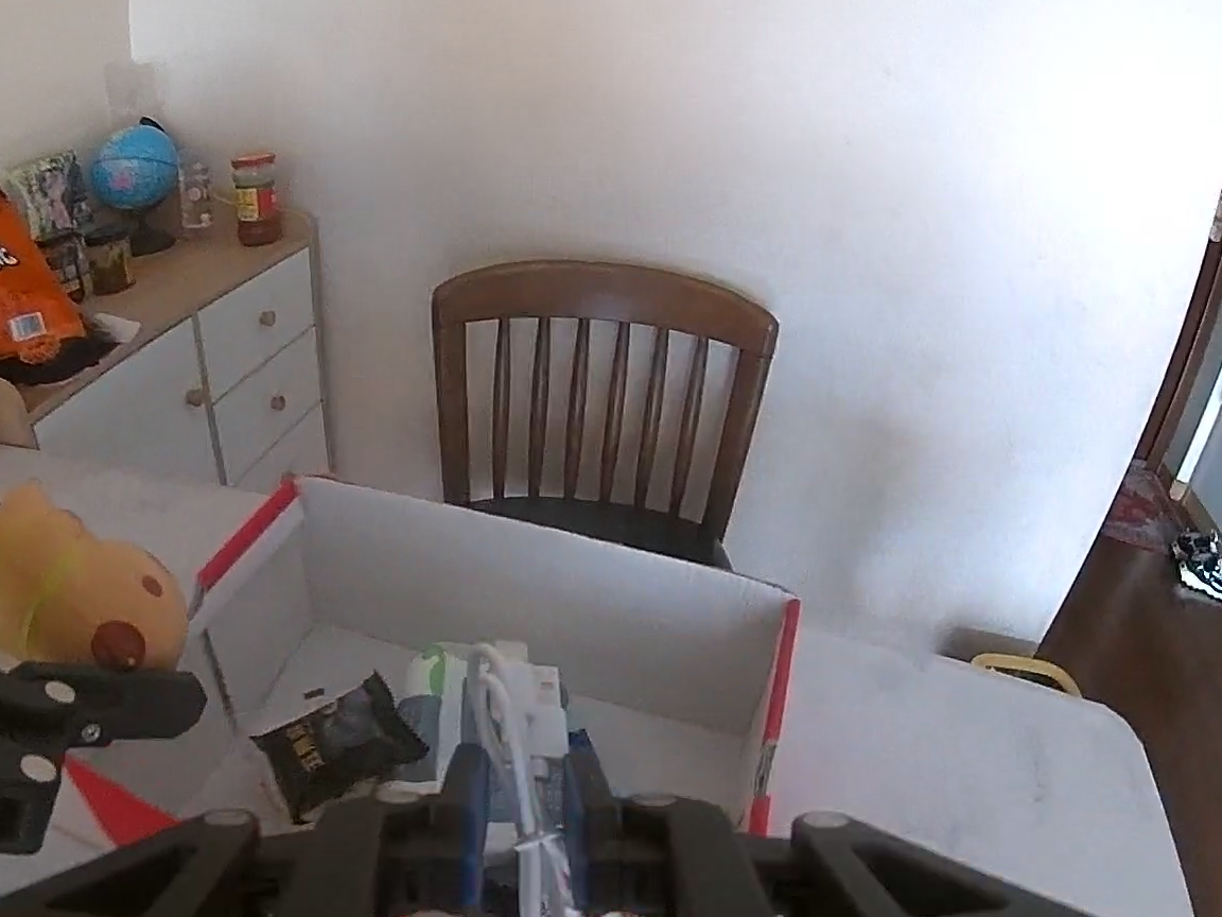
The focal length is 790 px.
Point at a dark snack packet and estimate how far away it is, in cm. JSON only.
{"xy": [338, 734], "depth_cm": 33.9}
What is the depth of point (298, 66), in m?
0.938
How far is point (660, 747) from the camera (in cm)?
43.0
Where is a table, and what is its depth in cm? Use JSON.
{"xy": [949, 745], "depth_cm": 43.2}
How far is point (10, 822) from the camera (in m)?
0.112
